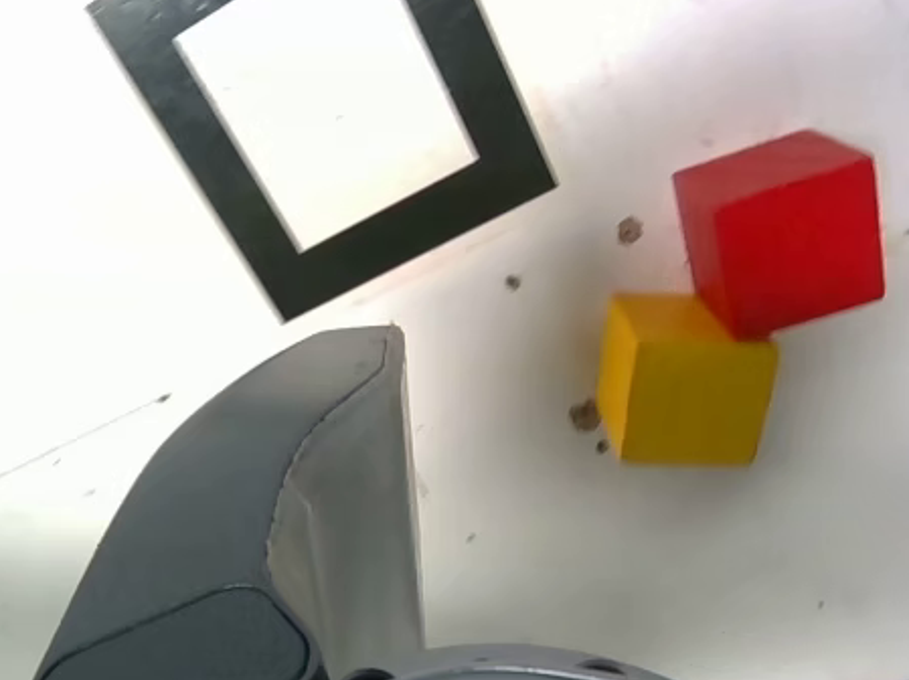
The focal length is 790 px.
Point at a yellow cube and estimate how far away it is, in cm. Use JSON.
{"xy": [687, 387], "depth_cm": 22.1}
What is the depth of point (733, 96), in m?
0.22
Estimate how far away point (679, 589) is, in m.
0.31
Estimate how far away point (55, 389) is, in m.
0.28
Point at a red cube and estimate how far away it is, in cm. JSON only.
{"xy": [780, 213], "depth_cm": 20.0}
